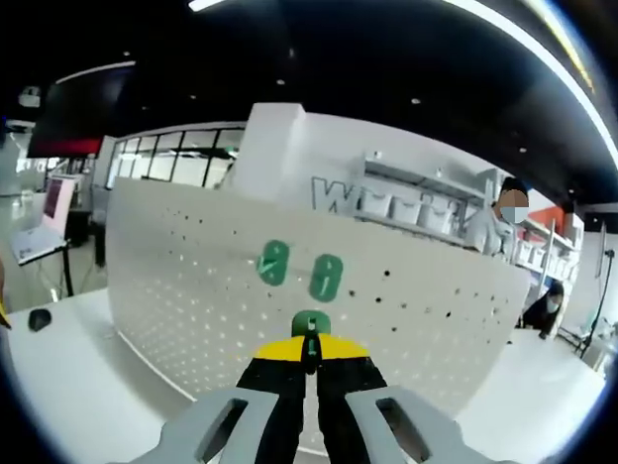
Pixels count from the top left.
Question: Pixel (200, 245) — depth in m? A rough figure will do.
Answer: 0.22

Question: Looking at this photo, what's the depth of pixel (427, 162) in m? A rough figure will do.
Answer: 2.35

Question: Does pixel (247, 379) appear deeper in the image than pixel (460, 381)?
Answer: no

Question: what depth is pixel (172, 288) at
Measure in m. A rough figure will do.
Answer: 0.24

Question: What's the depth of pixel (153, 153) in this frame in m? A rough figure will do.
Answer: 3.85

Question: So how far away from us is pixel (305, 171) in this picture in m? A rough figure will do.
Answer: 2.74

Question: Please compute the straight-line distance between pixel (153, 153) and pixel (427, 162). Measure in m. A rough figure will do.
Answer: 5.69

